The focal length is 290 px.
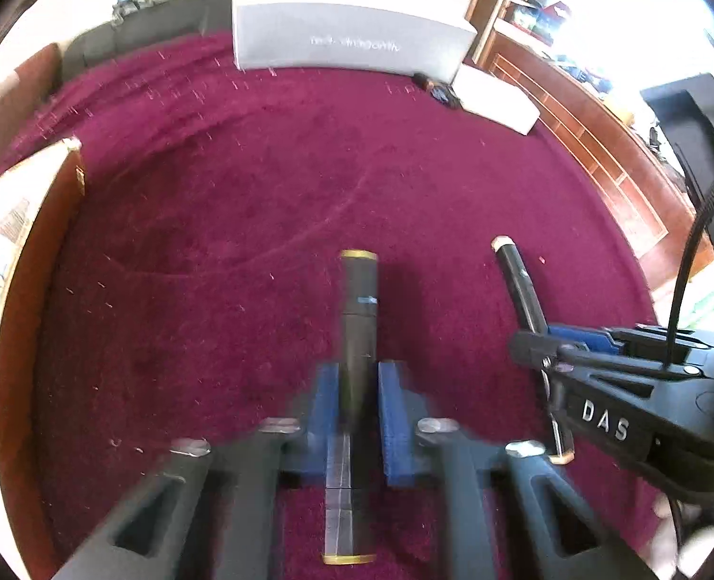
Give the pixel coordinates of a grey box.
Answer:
(350, 41)

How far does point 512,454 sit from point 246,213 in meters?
0.17

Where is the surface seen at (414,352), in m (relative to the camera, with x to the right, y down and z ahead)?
(0.028, 0.031, 0.141)

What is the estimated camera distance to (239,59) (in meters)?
0.24

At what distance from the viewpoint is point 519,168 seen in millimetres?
251

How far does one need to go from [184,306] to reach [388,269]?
0.365 ft

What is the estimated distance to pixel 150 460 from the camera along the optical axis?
0.09 metres

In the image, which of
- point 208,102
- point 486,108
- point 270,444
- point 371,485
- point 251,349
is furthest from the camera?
point 486,108

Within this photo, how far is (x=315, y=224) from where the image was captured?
0.17m

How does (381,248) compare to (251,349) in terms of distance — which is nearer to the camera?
(251,349)

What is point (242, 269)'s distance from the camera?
0.477 feet

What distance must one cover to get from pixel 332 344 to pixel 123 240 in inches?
5.78

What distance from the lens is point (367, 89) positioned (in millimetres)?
269

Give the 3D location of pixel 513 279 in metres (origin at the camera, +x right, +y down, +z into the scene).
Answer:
(0.096, -0.007, 0.162)

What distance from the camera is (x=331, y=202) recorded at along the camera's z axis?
17.7 cm

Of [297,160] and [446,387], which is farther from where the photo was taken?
[297,160]

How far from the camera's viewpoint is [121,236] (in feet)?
0.46

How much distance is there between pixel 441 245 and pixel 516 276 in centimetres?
5.2
